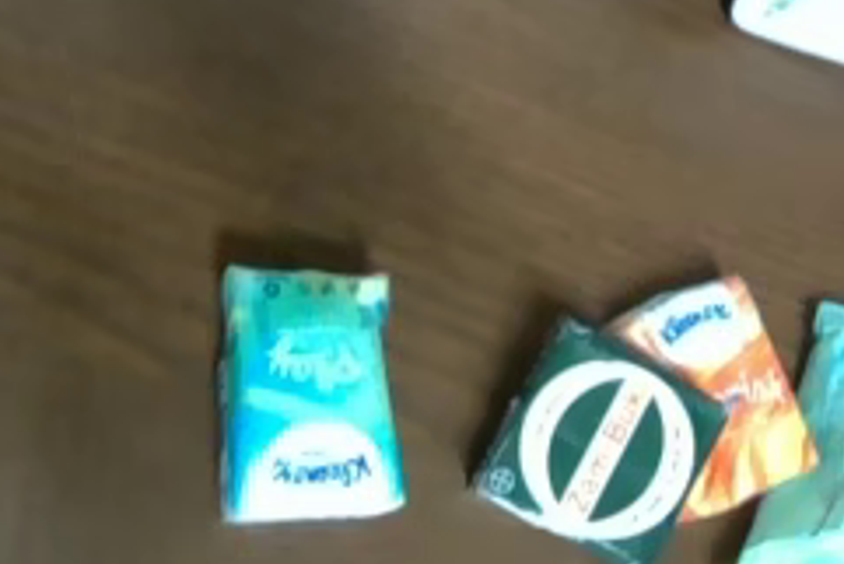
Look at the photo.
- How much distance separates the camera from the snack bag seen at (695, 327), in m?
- Close to 0.39 m.
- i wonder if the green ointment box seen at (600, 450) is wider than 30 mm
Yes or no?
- yes
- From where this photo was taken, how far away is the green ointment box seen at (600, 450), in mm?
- Approximately 356 mm.
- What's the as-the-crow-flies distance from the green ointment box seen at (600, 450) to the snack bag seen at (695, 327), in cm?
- They're about 6 cm apart.
